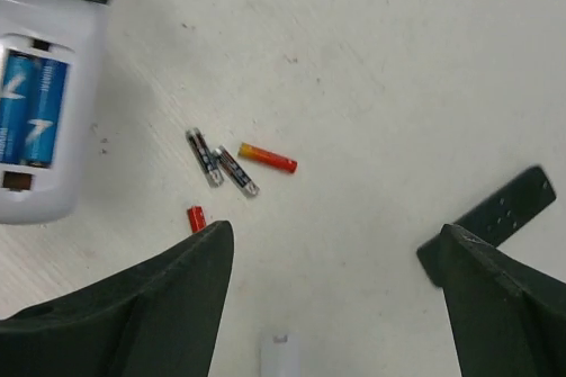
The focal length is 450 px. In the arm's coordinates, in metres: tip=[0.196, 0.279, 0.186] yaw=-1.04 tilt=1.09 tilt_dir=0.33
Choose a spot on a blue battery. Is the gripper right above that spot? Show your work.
Blue battery: pixel (9, 133)
Where the gripper would land: (248, 247)
Offset right in the image ≈ -0.115 m
Offset up in the image ≈ 0.040 m
Image right, in the arm's axes = (cos(yaw), sin(yaw)) = (cos(-1.04), sin(-1.04)) = (0.506, -0.862)
Image up, in the arm's axes = (-sin(yaw), cos(yaw)) = (0.862, 0.506)
Move = offset right × image right + offset up × image up = -0.115 × (0.506, -0.862) + 0.040 × (0.862, 0.506) = (-0.024, 0.119) m
Target = tip + move = (0.196, 0.279) + (-0.024, 0.119) = (0.172, 0.398) m
Distance to move = √((-0.024)² + 0.119²) = 0.121 m
Lined up (within 0.02 m)? 0.121 ≥ 0.02, so no
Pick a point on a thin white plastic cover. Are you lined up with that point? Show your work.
Thin white plastic cover: pixel (279, 348)
Where the gripper would land: (248, 247)
Offset right in the image ≈ 0.025 m
Offset up in the image ≈ -0.072 m
Image right, in the arm's axes = (cos(yaw), sin(yaw)) = (cos(-1.04), sin(-1.04)) = (0.506, -0.862)
Image up, in the arm's axes = (-sin(yaw), cos(yaw)) = (0.862, 0.506)
Move = offset right × image right + offset up × image up = 0.025 × (0.506, -0.862) + (-0.072) × (0.862, 0.506) = (-0.049, -0.058) m
Target = tip + move = (0.196, 0.279) + (-0.049, -0.058) = (0.147, 0.221) m
Distance to move = √((-0.049)² + (-0.058)²) = 0.076 m
Lined up (within 0.02 m)? 0.076 ≥ 0.02, so no
